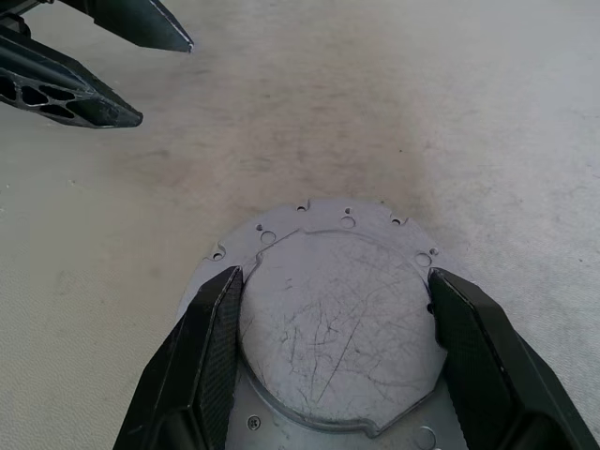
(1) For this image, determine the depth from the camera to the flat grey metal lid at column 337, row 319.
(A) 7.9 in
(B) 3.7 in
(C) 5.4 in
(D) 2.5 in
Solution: B
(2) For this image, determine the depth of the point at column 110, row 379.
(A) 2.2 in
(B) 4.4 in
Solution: B
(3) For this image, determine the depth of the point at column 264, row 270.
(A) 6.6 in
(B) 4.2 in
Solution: B
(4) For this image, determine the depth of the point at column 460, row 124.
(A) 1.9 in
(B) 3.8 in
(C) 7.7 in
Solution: C
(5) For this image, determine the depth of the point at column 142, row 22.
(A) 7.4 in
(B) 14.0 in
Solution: A
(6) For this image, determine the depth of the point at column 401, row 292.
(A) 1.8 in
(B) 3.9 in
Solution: B
